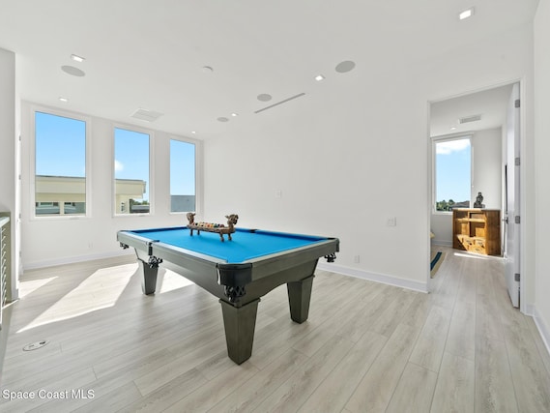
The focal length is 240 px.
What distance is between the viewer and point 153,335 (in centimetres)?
202

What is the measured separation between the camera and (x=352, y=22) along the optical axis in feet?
7.65

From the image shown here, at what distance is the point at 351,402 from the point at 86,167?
5571 mm

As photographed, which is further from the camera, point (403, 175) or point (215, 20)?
point (403, 175)

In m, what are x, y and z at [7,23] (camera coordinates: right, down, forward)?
(-2.58, -1.76, 2.29)

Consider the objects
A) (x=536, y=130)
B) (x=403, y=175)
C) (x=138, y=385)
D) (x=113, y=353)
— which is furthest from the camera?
(x=403, y=175)

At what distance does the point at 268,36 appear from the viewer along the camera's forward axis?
251 cm

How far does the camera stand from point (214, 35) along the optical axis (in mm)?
2486

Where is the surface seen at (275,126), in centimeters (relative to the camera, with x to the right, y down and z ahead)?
(2, -158, 474)

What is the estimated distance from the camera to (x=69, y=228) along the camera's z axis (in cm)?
441

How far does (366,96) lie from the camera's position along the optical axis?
3.50 meters

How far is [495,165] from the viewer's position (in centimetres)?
548

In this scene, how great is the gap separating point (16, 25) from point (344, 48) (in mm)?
3320

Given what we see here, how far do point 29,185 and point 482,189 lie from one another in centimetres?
915

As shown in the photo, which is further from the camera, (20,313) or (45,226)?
(45,226)

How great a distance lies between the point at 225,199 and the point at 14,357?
4.37 metres

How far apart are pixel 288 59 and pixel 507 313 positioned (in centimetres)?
360

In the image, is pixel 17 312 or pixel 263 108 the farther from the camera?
pixel 263 108

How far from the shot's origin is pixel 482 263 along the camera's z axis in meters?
4.37

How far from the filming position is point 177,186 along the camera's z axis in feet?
20.1

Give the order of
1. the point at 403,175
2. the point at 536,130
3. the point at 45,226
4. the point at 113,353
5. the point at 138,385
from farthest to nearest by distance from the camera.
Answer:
the point at 45,226 → the point at 403,175 → the point at 536,130 → the point at 113,353 → the point at 138,385

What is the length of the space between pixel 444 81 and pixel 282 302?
3212mm

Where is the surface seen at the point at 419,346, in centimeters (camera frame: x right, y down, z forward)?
(113, 109, 188)
